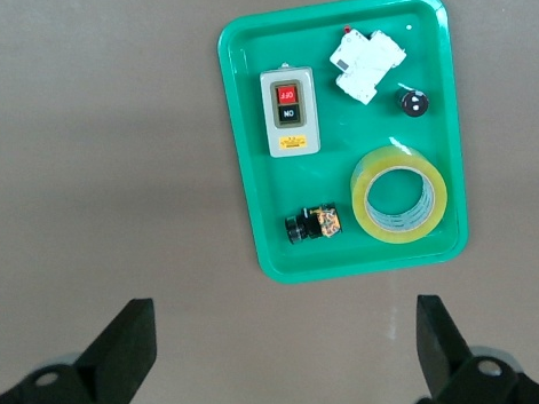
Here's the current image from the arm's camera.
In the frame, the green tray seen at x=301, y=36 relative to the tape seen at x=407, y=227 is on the left.
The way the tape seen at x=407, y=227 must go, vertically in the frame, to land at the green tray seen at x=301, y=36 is up.
